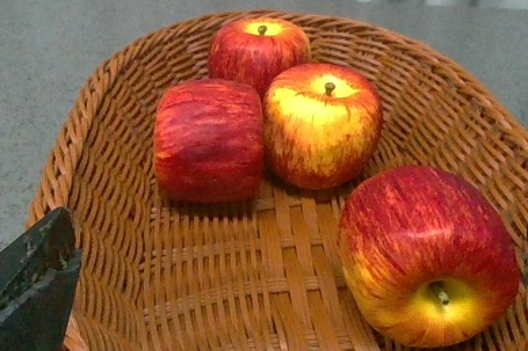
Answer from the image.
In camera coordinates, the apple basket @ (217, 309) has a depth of 9.7 inches.
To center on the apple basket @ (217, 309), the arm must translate left.
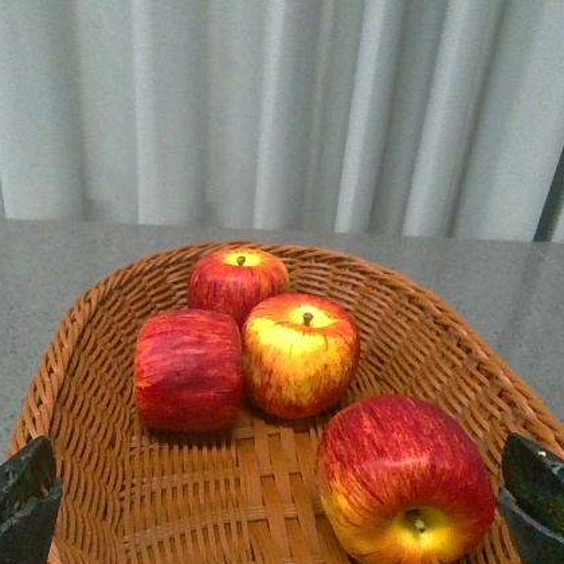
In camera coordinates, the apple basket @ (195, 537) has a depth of 9.7 inches.
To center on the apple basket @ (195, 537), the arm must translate left.
